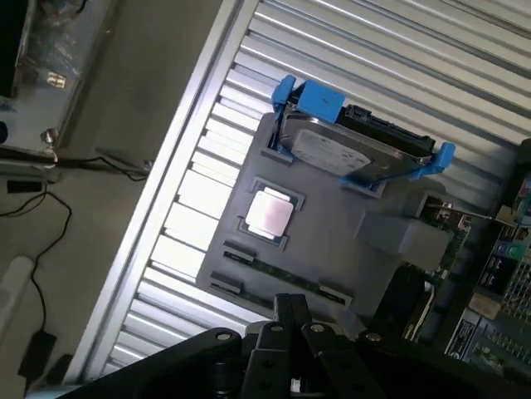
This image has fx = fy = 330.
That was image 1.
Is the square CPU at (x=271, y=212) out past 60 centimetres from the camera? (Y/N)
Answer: N
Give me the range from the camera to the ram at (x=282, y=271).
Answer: 35.5 centimetres
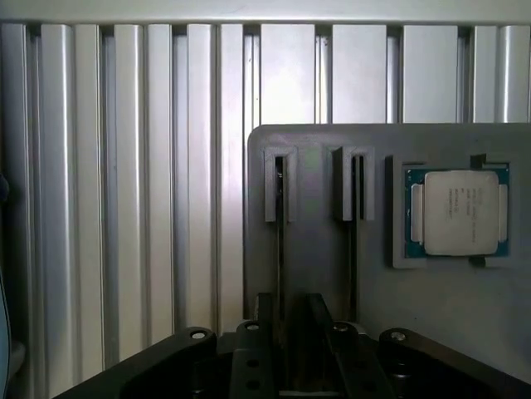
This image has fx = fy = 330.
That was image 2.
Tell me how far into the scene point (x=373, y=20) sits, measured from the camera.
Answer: 17.8 centimetres
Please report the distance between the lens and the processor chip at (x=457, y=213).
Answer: 16.1 centimetres
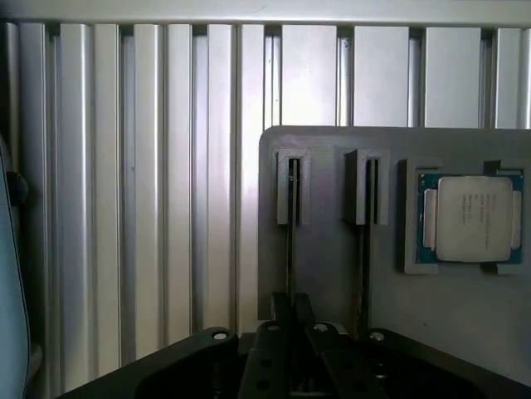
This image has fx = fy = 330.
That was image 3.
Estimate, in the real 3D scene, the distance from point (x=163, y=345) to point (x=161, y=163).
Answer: 10.1 centimetres
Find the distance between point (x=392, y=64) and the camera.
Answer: 18.0 centimetres
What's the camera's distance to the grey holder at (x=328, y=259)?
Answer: 17.6 centimetres
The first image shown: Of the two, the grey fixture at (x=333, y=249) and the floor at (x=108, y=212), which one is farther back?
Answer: the floor
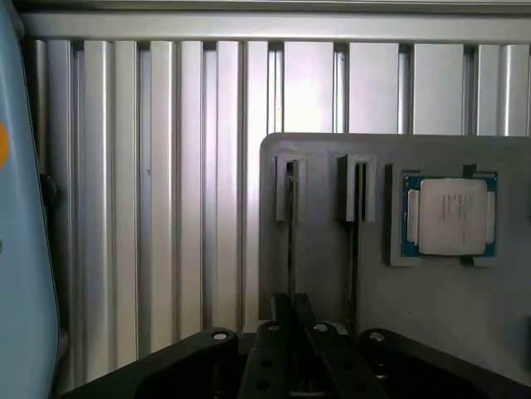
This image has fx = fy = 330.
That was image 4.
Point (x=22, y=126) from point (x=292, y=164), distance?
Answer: 14.1 centimetres
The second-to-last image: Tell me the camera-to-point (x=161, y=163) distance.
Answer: 18.1 centimetres
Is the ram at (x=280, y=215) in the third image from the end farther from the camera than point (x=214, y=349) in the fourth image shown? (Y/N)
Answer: Y
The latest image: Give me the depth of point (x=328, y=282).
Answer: 19.7 centimetres
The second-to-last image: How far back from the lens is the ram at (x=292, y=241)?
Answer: 16.9 centimetres
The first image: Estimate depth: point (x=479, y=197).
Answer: 35.9 centimetres
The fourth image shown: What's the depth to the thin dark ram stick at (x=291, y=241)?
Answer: 19.4 centimetres
